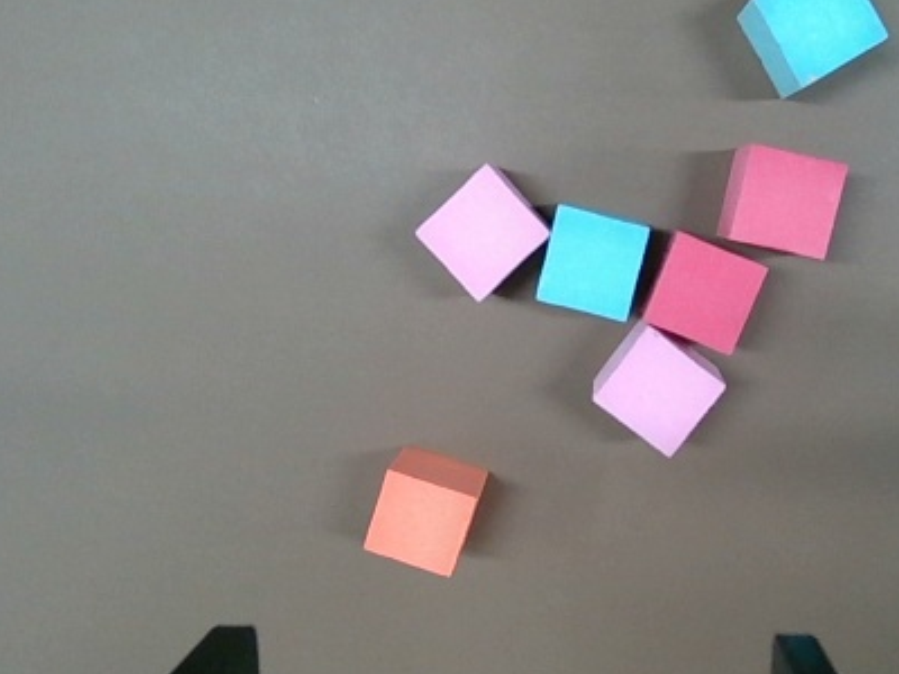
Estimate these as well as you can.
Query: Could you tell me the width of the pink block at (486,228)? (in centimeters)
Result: 6 cm
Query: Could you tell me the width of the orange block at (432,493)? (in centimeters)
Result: 6 cm
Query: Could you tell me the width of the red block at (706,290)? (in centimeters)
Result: 6 cm
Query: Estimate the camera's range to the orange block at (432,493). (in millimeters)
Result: 573 mm, roughly.
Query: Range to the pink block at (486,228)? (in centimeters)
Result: About 54 cm.
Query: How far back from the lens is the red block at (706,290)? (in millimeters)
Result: 543 mm from the camera.
